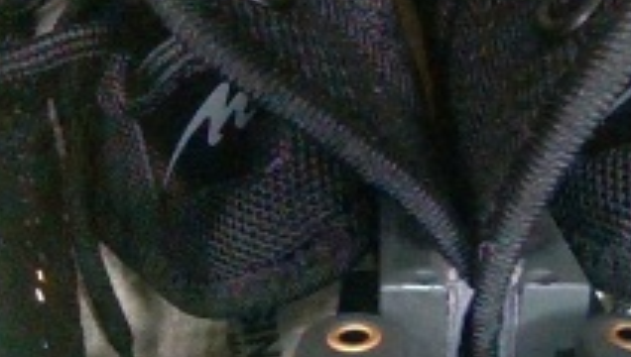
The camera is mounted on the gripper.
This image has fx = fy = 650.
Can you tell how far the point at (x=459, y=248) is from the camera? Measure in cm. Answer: Around 8.1 cm.
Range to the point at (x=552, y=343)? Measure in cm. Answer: Approximately 7.7 cm.
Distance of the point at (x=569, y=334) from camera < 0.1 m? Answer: Yes
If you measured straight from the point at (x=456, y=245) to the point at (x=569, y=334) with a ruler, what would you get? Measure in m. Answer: 0.018 m or so.
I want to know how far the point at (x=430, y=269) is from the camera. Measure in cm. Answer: I'd estimate 8.2 cm.
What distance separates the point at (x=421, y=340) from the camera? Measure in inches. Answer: Around 3.1 in.
